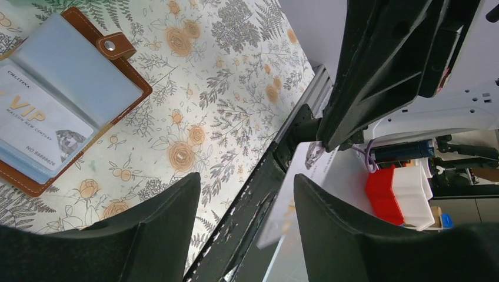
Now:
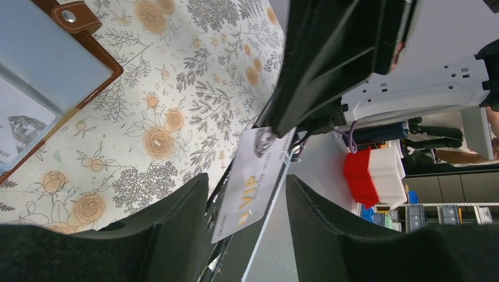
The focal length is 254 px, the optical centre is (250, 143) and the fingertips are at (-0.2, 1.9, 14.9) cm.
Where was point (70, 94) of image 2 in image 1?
[107, 111]
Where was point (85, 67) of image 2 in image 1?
[120, 87]
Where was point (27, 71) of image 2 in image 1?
[73, 91]
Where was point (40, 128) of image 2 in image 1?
[80, 141]
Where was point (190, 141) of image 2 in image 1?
[211, 155]
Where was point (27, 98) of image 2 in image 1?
[72, 115]
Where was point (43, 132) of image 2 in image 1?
[82, 144]
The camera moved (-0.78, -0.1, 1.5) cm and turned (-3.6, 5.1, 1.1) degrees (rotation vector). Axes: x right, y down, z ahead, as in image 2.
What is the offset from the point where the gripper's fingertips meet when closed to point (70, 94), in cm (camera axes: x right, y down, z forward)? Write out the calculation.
Match in image 1: (107, 111)
Lens distortion: small
Without the rotation = (107, 111) rotated by (3.6, -5.1, -1.1) degrees = (73, 95)
Shift in x = 73 − 70 = 3 px, too small to triangulate
Estimated depth ≈ 22.6 cm
Right of the camera ≈ -16.2 cm
Down from the camera ≈ -4.5 cm
From the fingertips = (right, down, depth) − fingertips = (-16.2, -4.5, 22.6) − (-0.2, 1.9, 14.9) = (-16.0, -6.4, 7.7) cm
Between the fingers? no
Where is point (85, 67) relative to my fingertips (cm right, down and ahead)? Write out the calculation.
Match in image 1: (120, 87)
Lens distortion: small
Without the rotation = (120, 87) rotated by (3.6, -5.1, -1.1) degrees = (86, 69)
Shift in y = 69 − 67 = 2 px, too small to triangulate
Estimated depth ≈ 21.8 cm
Right of the camera ≈ -14.4 cm
Down from the camera ≈ -6.7 cm
From the fingertips = (right, down, depth) − fingertips = (-14.4, -6.7, 21.8) − (-0.2, 1.9, 14.9) = (-14.2, -8.6, 6.9) cm
Between the fingers? no
